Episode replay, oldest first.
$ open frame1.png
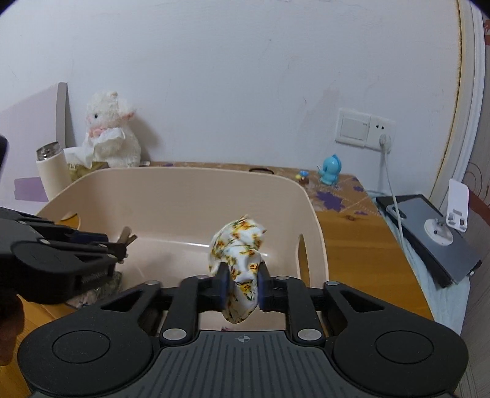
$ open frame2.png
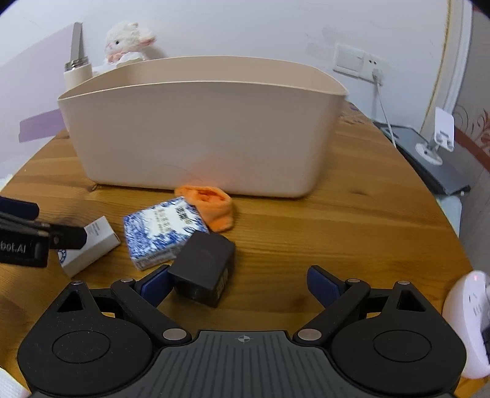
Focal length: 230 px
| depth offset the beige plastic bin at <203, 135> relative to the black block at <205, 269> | 5 cm |
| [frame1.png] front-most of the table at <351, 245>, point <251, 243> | point <251, 243> |
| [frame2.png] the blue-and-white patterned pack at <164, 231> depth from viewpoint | 17 cm |
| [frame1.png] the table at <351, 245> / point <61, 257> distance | 37 cm |
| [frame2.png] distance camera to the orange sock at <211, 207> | 18 cm |
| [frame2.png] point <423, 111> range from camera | 55 cm |
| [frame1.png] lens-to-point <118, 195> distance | 29 cm |
